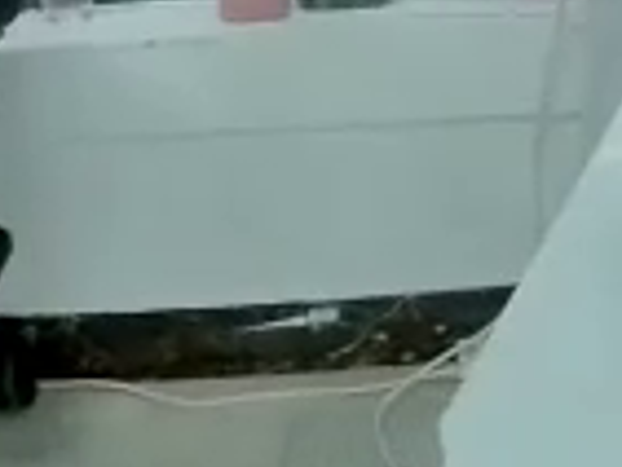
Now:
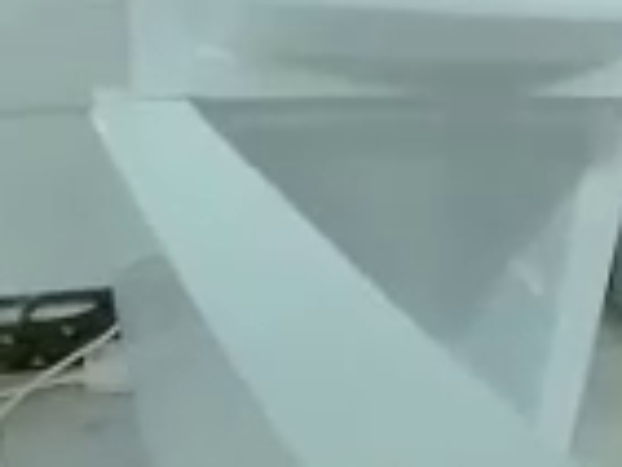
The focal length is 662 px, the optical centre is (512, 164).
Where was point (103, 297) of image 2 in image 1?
[496, 295]
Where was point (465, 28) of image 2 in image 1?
out of view
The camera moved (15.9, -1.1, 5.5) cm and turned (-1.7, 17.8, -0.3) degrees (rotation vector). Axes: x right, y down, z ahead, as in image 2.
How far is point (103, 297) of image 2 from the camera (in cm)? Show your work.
Match in image 1: (496, 295)
Lens distortion: too large to triangulate
Depth ~ 60.6 cm
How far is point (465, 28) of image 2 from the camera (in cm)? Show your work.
Match in image 1: out of view, so can't triangulate
Depth ~ 30.2 cm
